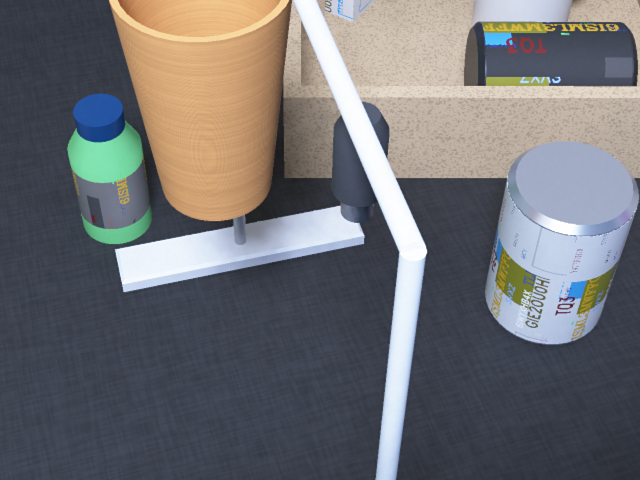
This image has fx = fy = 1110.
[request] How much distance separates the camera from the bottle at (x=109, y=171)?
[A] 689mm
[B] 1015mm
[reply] A
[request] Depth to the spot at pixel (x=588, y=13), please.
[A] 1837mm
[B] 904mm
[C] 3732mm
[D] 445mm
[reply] B
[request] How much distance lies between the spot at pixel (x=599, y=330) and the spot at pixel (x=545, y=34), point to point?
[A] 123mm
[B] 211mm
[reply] B
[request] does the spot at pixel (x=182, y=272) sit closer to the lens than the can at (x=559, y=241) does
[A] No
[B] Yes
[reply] A
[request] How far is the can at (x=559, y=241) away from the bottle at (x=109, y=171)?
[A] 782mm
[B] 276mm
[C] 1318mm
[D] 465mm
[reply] B
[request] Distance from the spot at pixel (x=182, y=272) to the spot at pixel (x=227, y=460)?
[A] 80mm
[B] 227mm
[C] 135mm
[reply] C
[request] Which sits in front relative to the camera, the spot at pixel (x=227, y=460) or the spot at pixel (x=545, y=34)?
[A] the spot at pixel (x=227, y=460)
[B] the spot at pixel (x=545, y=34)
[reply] A
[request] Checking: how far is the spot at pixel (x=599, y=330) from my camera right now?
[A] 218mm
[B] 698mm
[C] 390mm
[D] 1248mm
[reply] B
